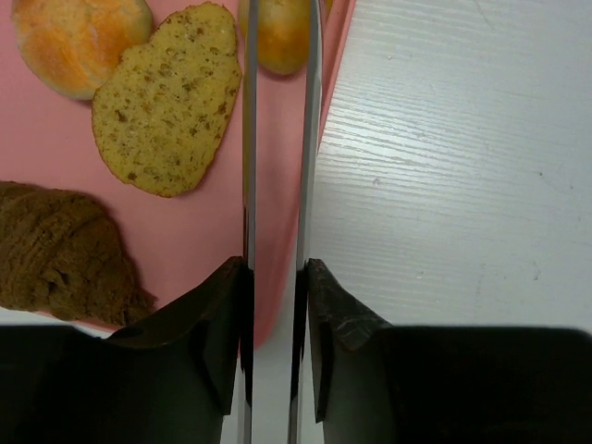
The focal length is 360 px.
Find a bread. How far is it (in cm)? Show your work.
Pixel: (161, 113)
Opposite edges: (115, 71), (229, 117)
Size in pixels = √((229 - 115)² + (117 - 71)²) = 123 px
Actual size ≈ 5.8 cm
Depth = focal length · actual size / size in pixels = 360 · 5.8 / 123 = 17.0 cm
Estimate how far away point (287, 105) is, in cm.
20.3
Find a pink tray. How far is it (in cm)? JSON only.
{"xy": [179, 238], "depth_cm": 21.9}
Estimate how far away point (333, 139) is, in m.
0.208
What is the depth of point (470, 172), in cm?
20.6
